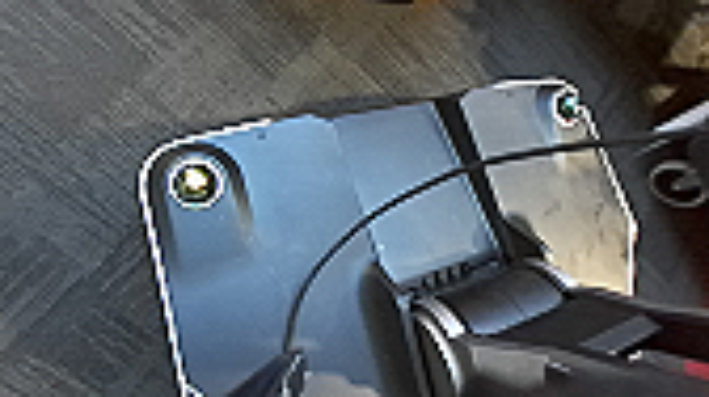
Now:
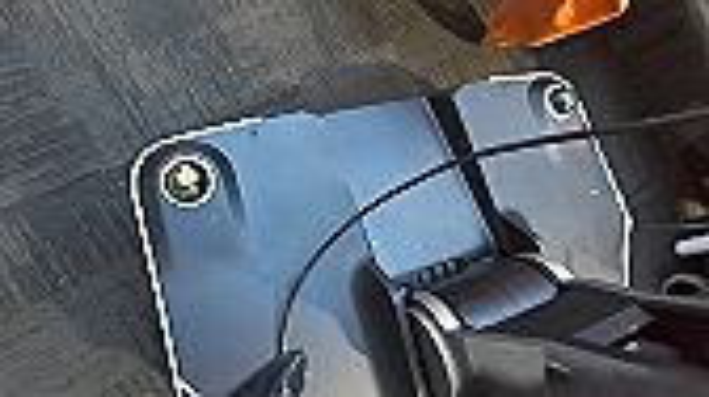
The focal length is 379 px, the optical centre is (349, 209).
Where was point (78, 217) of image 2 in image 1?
[79, 330]
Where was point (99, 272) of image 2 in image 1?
[120, 373]
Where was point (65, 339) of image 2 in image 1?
out of view
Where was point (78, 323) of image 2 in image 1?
out of view
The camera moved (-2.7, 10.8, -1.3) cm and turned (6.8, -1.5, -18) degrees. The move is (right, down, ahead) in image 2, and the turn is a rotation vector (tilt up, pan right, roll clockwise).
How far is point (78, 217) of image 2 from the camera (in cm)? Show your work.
Same point in image 1: (79, 330)
Lens distortion: small
Corrected for the turn = (79, 330) rotated by (-6.8, 1.5, 18) degrees = (54, 287)
Disparity in y = 287 − 217 = 70 px
Pixels from centre = 287 − 209 = 78 px
Depth = (focal length × move down − pixels from centre × move ahead) / disparity = (379 × 10.8 − 78 × (-1.3)) / 70 = (4093.2 − (-101.4)) / 70 = 4194.6 / 70 = 59.9 cm
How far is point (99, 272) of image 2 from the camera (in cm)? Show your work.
Same point in image 1: (120, 373)
Lens distortion: small
Corrected for the turn = (120, 373) rotated by (-6.8, 1.5, 18) degrees = (75, 343)
Disparity in y = 343 − 272 = 71 px
Pixels from centre = 343 − 209 = 134 px
Depth = (focal length × move down − pixels from centre × move ahead) / disparity = (379 × 10.8 − 134 × (-1.3)) / 71 = (4093.2 − (-174.2)) / 71 = 4267.4 / 71 = 60.1 cm
